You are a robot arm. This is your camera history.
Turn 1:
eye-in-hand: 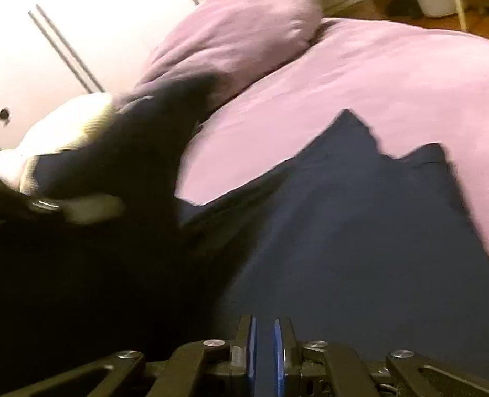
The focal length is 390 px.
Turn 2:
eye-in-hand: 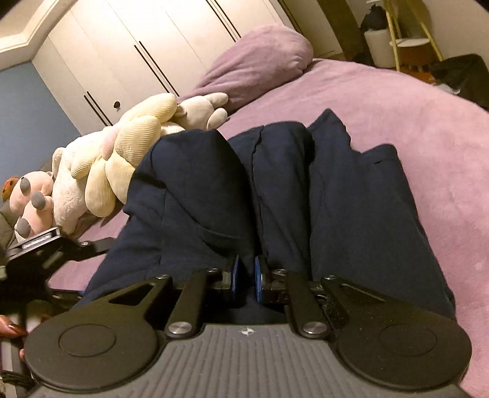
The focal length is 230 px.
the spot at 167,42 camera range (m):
1.608
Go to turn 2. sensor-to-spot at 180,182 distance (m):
0.162
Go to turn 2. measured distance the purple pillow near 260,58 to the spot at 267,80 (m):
0.088
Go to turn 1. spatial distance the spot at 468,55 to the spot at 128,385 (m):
0.507
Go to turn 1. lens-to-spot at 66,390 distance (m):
0.070
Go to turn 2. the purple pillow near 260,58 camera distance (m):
0.661
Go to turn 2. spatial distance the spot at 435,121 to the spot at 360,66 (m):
0.392
